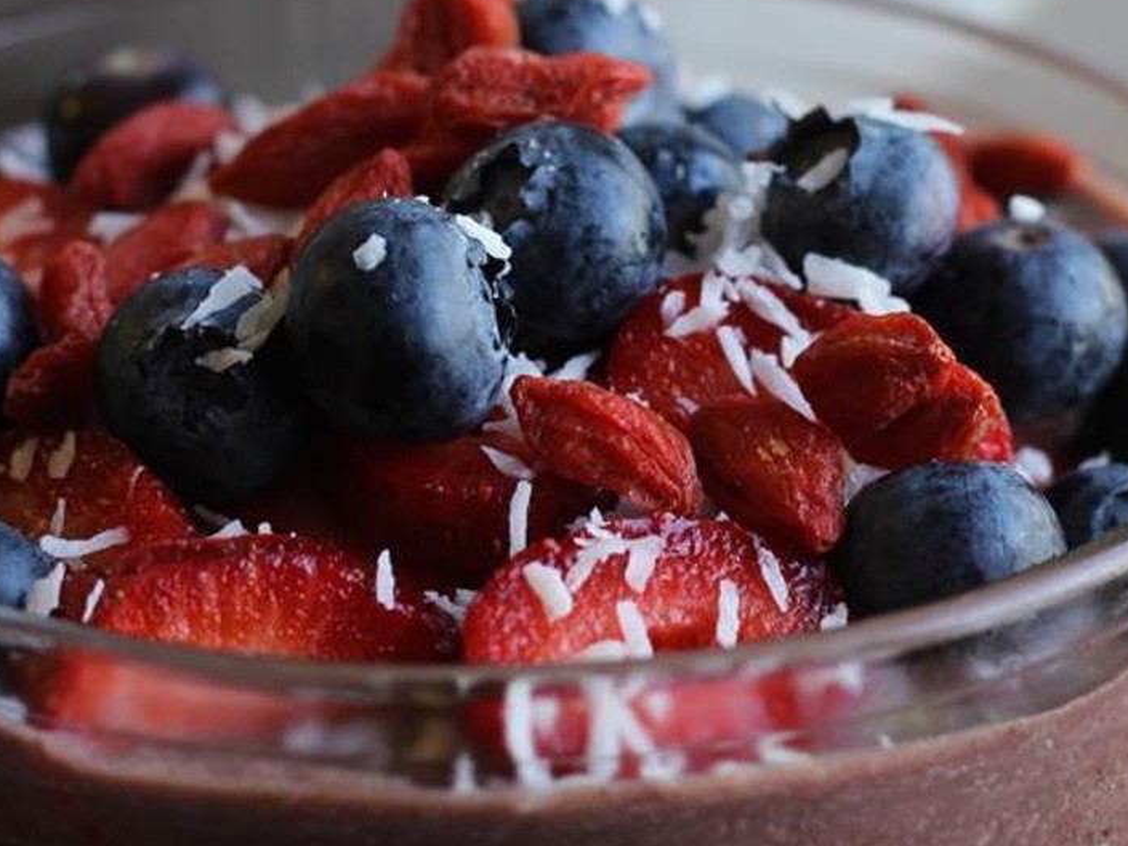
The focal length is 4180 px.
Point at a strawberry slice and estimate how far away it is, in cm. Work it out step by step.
Position in the image: (630, 620)
Opposite edges: (462, 656), (829, 616)
Size in the image = √((829 - 462)² + (656 - 616)²) = 369 px
Physical size ≈ 2.3 cm
Distance from the camera = focal length · physical size / size in the image = 4180 · 2.3 / 369 = 26.1 cm
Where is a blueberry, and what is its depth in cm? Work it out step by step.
Position in the image: (398, 322)
Opposite edges: (356, 204), (438, 439)
Size in the image = √((438 - 356)² + (439 - 204)²) = 249 px
Physical size ≈ 1.6 cm
Distance from the camera = focal length · physical size / size in the image = 4180 · 1.6 / 249 = 26.9 cm
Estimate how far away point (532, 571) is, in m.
0.261
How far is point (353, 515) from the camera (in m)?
0.277
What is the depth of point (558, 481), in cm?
27.0
